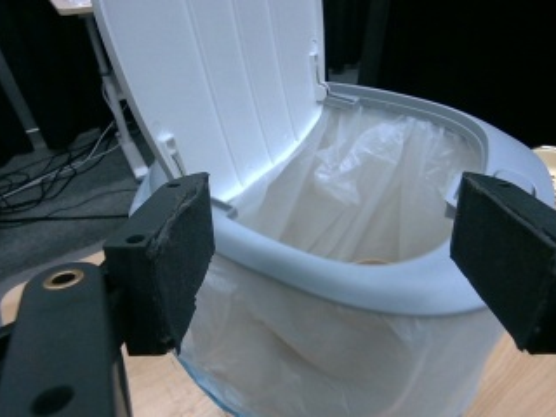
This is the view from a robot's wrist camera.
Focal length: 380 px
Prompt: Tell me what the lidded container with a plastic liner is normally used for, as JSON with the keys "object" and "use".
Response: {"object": "lidded bin with a plastic liner", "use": "holding trash"}

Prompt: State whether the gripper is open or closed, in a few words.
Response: The gripper is open.

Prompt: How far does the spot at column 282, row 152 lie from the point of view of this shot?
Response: approximately 27.1 centimetres

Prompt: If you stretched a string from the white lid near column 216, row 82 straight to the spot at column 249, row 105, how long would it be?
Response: approximately 3.0 centimetres

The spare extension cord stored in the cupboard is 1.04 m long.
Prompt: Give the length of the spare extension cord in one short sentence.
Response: The spare extension cord is 1.04 m long.

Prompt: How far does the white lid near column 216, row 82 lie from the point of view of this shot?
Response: approximately 21.1 centimetres

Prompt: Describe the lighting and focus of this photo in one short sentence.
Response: The bin is brightly lit against a dark background, and the image is slightly soft.

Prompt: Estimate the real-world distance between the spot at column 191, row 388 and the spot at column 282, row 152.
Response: approximately 24.8 centimetres

